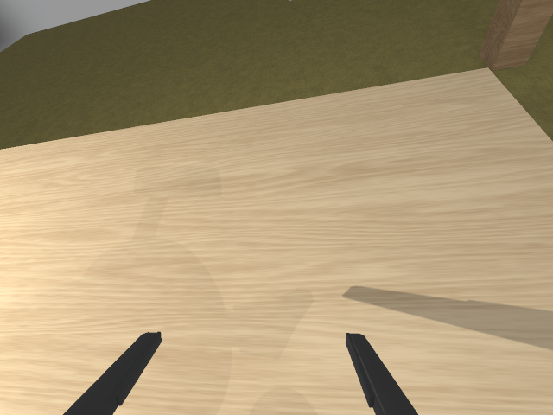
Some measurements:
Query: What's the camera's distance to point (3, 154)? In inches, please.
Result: roughly 14.2 in
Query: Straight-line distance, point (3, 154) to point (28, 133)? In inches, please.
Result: roughly 85.0 in
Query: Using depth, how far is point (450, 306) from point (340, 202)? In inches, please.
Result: roughly 3.6 in
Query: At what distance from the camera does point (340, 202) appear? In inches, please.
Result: roughly 7.6 in
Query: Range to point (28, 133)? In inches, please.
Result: roughly 74.7 in
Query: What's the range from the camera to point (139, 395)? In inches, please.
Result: roughly 5.7 in
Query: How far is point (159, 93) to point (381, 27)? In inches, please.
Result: roughly 61.8 in
